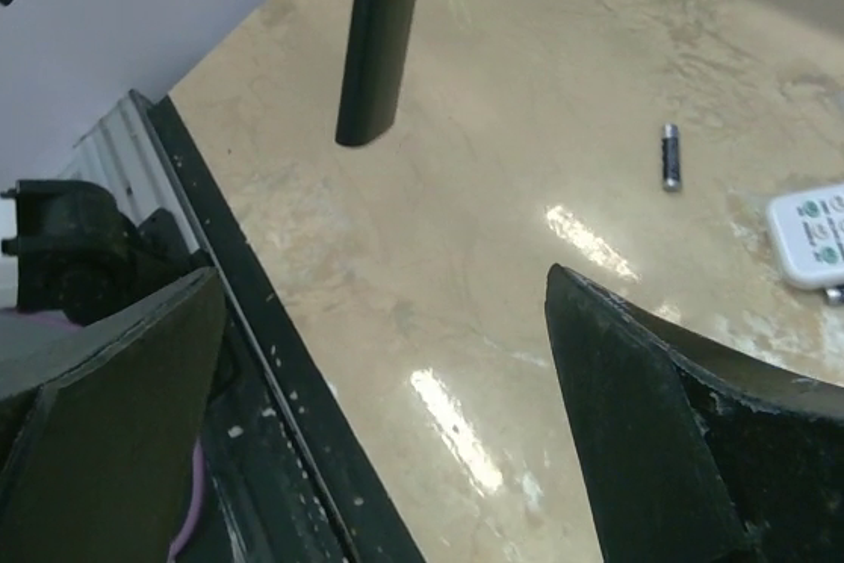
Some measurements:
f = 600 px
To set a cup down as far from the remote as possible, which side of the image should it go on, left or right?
Left
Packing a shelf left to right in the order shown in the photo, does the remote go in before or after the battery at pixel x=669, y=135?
After
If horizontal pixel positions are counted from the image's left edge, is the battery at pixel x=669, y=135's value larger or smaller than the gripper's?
Larger
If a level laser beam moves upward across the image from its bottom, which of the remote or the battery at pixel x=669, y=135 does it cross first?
The remote
